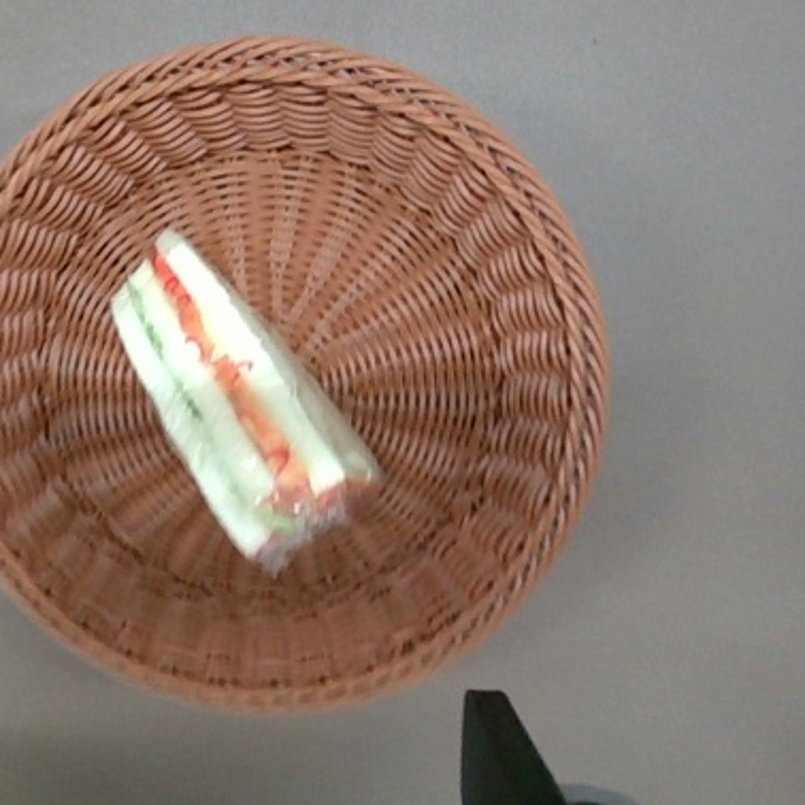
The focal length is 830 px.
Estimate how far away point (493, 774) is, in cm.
12.4
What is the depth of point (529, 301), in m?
0.357
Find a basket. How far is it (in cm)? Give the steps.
Pixel: (369, 211)
Opposite edges: (119, 671), (416, 76)
Size in pixels = √((416 − 119)² + (671 − 76)²) = 665 px
Real size ≈ 28.7 cm
Depth = focal length × real size ÷ size in pixels = 830 × 28.7 ÷ 665 = 35.8 cm
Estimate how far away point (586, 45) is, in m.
0.368
